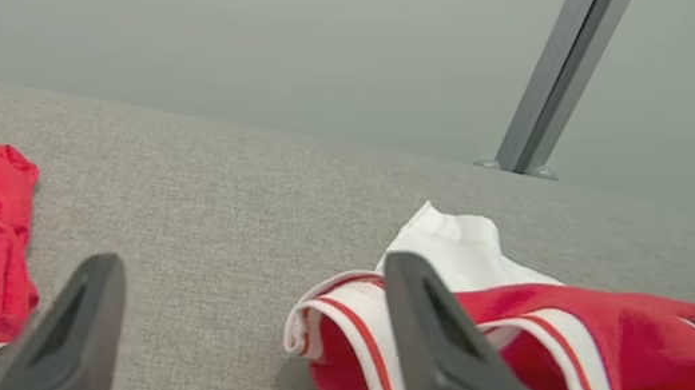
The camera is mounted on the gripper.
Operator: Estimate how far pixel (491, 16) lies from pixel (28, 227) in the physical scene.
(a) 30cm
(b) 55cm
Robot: (b) 55cm
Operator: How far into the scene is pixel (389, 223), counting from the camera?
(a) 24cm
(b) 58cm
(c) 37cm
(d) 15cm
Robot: (c) 37cm
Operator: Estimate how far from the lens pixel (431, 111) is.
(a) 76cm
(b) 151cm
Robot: (a) 76cm
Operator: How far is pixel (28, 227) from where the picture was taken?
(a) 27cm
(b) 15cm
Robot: (a) 27cm
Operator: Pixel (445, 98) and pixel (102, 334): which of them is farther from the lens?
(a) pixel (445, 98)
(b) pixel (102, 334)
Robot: (a) pixel (445, 98)
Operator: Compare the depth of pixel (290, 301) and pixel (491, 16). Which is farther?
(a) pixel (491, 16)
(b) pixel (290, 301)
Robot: (a) pixel (491, 16)
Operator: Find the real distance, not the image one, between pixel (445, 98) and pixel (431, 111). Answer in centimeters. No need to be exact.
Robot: 2cm
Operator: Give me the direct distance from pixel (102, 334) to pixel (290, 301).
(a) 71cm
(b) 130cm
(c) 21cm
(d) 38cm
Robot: (c) 21cm
